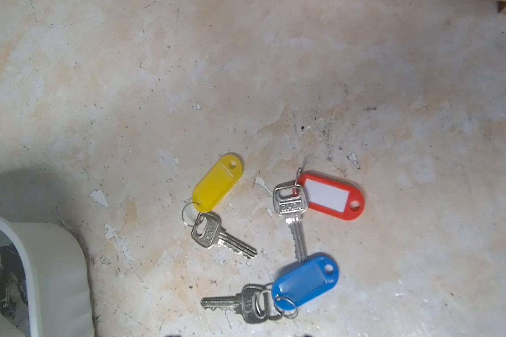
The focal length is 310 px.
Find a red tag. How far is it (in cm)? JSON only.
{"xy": [333, 197], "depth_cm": 21.4}
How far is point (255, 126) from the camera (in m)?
0.23
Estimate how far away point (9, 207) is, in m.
0.30
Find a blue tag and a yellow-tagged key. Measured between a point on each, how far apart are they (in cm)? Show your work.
Blue tag: at (312, 279), depth ≈ 21.4 cm
Yellow-tagged key: at (225, 172), depth ≈ 23.6 cm
Offset across the image ≈ 9.0 cm
Depth offset = 23.6 - 21.4 = 2.2 cm
Total distance = √(offset across the image² + depth offset²) = √(9.0² + 2.2²) = 9.3 cm
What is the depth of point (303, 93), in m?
0.23
